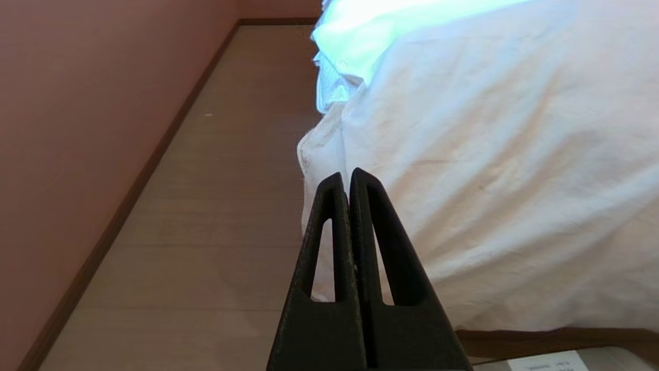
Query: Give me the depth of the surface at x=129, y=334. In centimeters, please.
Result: 83.5 centimeters
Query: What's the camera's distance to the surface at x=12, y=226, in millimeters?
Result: 727 millimeters
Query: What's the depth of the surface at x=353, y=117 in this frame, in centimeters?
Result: 46.5 centimeters
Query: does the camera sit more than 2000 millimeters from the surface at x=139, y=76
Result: No
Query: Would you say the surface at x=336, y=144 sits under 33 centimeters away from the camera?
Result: No
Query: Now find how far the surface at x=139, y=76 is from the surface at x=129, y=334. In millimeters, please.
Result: 835 millimeters
